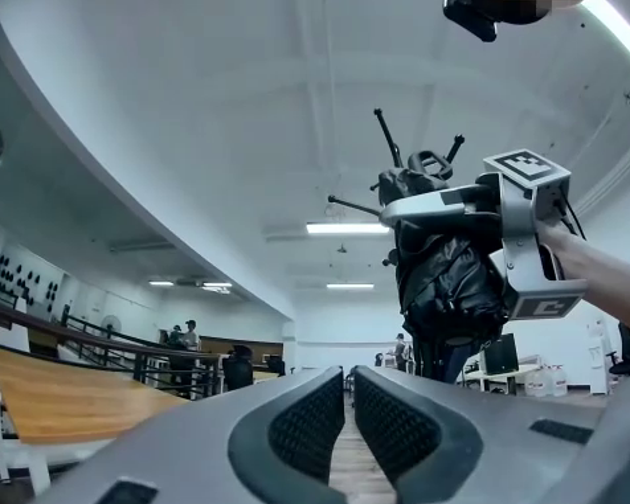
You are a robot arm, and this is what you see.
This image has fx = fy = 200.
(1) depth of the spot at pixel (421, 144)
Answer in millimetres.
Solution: 2432
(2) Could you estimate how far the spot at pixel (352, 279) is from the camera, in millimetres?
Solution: 5745
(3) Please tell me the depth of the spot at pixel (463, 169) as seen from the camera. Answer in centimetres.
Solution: 256.9
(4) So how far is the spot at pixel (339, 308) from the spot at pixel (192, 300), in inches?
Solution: 183.2
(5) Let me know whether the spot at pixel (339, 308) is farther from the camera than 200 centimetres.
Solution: Yes
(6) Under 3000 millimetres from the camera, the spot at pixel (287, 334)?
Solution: No
